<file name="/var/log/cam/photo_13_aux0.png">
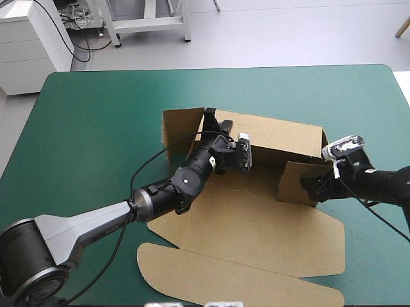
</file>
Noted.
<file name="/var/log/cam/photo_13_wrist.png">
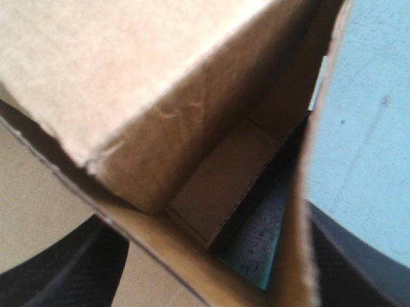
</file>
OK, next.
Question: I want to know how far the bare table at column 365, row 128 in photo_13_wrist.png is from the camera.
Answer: 244 millimetres

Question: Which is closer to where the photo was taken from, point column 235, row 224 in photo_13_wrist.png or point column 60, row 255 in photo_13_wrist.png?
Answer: Point column 60, row 255 in photo_13_wrist.png

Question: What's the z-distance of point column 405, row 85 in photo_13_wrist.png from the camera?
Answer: 251 millimetres

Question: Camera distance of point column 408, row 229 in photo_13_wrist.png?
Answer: 215 millimetres

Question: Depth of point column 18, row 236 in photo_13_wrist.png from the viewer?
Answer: 249 millimetres

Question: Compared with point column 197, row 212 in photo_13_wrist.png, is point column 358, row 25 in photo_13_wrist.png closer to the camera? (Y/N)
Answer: N

